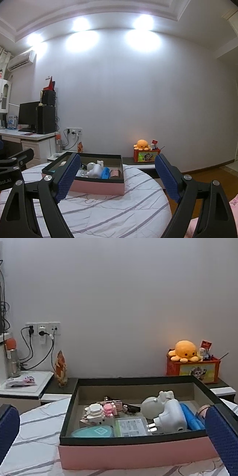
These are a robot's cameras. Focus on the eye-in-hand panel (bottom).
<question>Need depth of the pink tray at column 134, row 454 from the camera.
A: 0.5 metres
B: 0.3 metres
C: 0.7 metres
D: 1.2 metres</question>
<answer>B</answer>
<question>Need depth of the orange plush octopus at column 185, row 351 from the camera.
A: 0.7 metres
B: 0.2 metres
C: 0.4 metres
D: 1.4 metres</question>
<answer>D</answer>
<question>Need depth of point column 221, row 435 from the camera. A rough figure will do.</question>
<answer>0.1 metres</answer>
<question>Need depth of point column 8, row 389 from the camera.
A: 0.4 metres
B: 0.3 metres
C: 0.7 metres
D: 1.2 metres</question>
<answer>D</answer>
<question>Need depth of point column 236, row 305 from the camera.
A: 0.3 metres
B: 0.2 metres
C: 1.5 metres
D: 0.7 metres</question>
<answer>C</answer>
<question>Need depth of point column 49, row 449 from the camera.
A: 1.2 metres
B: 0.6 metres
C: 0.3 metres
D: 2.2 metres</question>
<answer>C</answer>
